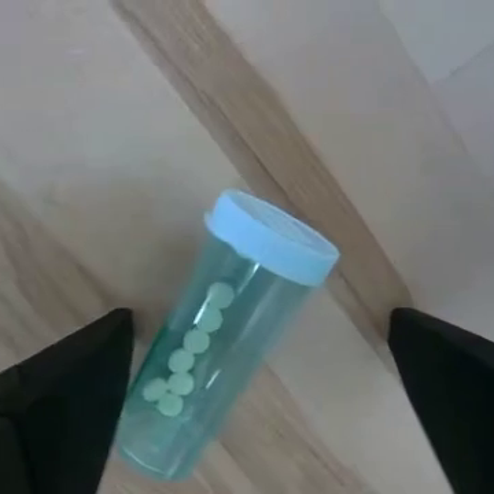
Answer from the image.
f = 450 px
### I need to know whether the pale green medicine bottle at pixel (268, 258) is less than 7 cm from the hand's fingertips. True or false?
True.

